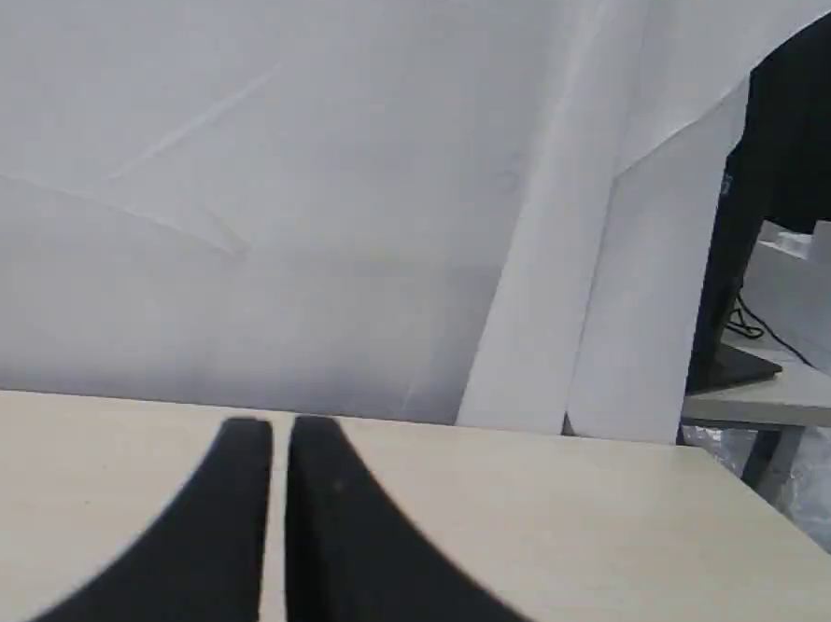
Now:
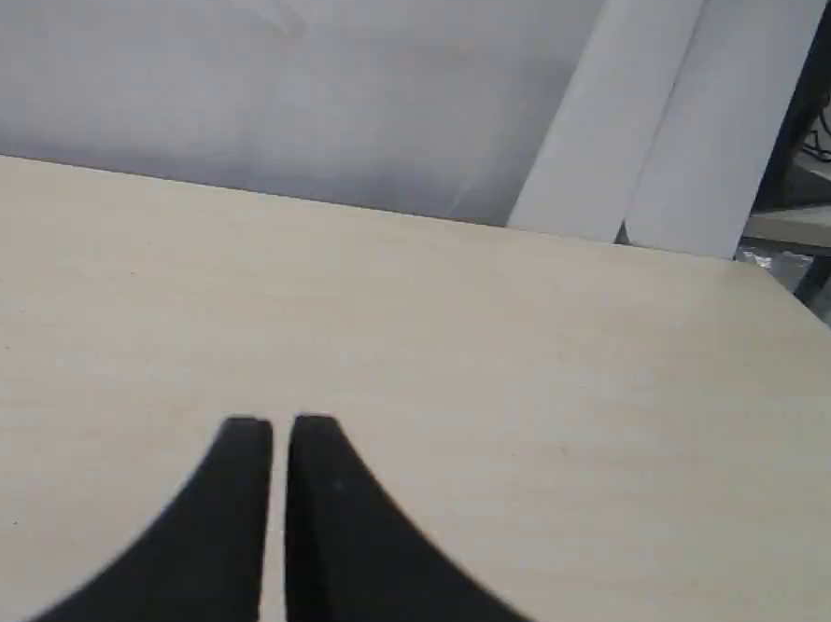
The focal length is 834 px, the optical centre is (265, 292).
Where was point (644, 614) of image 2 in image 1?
out of view
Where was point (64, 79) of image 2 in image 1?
[21, 310]
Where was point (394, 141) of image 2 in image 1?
[340, 348]
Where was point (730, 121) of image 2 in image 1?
[649, 314]
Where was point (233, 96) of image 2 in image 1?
[184, 316]
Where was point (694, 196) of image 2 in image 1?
[628, 384]
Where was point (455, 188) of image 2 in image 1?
[403, 390]
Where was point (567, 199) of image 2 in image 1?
[510, 394]
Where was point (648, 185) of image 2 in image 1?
[584, 376]
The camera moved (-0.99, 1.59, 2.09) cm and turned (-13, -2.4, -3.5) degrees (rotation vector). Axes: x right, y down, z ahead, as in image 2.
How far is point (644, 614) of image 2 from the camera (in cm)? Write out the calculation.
In image 1: out of view, so can't triangulate
Estimated depth ≈ 37.3 cm
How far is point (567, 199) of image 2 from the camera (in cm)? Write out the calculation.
In image 1: (510, 394)
Lens distortion: small
With the camera's turn undone = (510, 394) rotated by (13, 2.4, 3.5) degrees = (547, 220)
Shift in y = 220 - 199 = 21 px
Pixels from centre = 220 - 292 = -72 px
Depth = (focal length * move down - pixels from centre * move ahead) / shift = (834 * 1.59 - (-72) * 2.09) / 21 = (1326.06 - (-150.48)) / 21 = 1476.54 / 21 = 70.3 cm
